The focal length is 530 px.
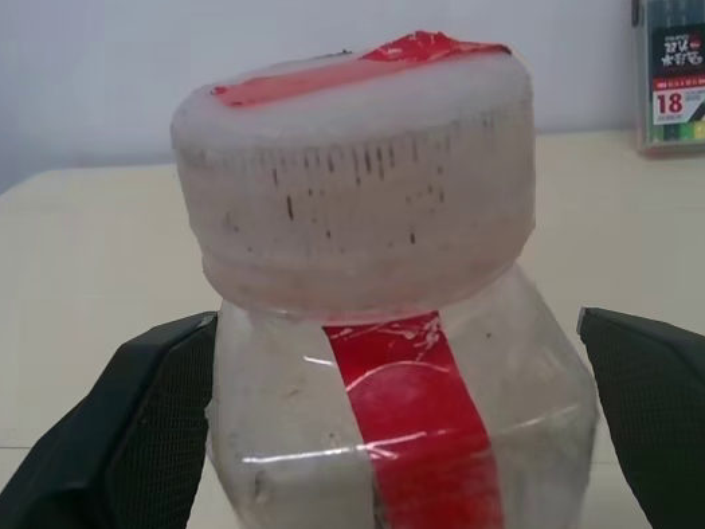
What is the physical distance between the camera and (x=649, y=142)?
0.43 metres

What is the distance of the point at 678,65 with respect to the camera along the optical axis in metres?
0.42

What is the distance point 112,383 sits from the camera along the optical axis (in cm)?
6.9

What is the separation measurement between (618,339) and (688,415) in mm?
19

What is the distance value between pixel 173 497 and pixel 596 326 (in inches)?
2.85

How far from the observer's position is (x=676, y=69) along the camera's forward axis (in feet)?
1.38

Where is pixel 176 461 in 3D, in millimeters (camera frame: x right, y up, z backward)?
(-25, -28, -74)

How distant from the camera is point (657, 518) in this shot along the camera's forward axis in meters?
0.07

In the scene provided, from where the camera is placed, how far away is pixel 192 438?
0.08 meters

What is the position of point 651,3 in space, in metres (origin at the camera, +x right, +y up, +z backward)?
(0.243, 0.212, -0.428)

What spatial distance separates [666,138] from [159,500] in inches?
18.62

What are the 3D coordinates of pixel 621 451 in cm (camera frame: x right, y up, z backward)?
(4.4, -3.1, -8.4)

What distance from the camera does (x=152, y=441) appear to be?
0.07 m

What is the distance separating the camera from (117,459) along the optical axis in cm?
6.0

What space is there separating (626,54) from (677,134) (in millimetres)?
114

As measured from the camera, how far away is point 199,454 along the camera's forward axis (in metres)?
0.08
